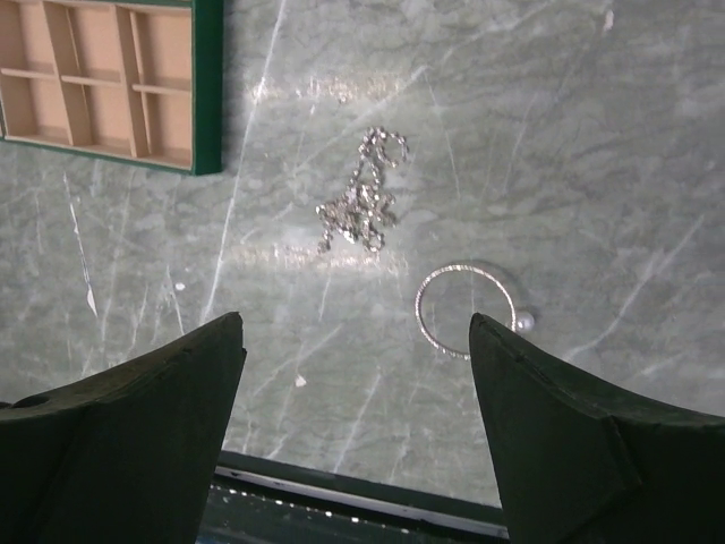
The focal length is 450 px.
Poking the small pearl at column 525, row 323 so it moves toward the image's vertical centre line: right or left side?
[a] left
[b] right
b
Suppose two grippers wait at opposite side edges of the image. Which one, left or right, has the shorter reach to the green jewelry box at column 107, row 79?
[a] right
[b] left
b
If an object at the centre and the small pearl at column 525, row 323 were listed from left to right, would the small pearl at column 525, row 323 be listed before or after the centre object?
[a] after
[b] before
a
